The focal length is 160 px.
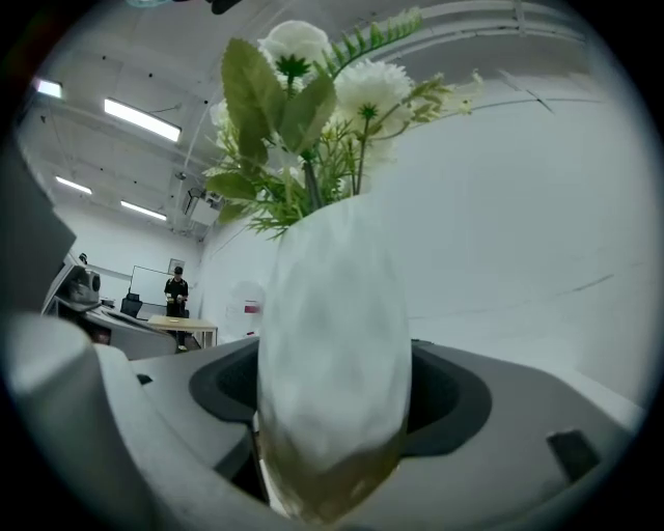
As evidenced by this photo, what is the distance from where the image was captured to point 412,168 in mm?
858

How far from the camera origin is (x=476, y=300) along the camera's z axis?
20.59 inches

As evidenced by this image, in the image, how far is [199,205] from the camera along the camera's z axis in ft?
9.745

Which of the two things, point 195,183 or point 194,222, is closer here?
point 195,183

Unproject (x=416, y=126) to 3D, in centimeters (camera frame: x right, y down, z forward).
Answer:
(65.7, -108.0, 90.8)

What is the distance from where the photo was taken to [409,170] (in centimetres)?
86.9

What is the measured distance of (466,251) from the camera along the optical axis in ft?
1.953

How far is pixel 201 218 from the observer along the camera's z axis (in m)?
3.469

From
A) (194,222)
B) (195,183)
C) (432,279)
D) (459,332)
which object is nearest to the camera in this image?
(459,332)

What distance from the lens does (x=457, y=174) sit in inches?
26.80

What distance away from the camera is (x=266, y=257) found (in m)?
1.615

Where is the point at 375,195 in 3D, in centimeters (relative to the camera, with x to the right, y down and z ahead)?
(28.0, -45.1, 97.6)

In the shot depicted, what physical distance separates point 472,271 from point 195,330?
342.5 cm

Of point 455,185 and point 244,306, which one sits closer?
point 455,185

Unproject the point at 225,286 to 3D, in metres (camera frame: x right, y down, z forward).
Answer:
(-1.738, 0.382, 2.238)

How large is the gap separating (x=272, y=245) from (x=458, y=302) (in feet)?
5.316

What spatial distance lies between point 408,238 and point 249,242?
199.5 cm

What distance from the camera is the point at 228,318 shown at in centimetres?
122.5

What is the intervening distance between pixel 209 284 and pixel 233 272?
1.659 meters

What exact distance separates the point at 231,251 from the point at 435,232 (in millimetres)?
2833

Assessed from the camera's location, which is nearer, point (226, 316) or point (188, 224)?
point (226, 316)

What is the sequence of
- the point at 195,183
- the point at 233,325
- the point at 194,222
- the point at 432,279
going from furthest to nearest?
the point at 194,222, the point at 195,183, the point at 233,325, the point at 432,279

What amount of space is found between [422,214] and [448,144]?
1.879 feet
